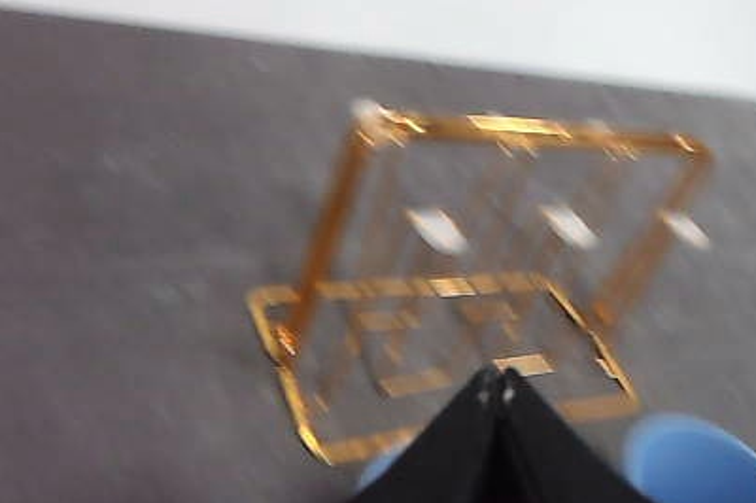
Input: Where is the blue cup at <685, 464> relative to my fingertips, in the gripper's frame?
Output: Move 91 mm right, 182 mm down and 233 mm forward.
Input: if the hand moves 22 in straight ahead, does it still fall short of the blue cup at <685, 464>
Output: no
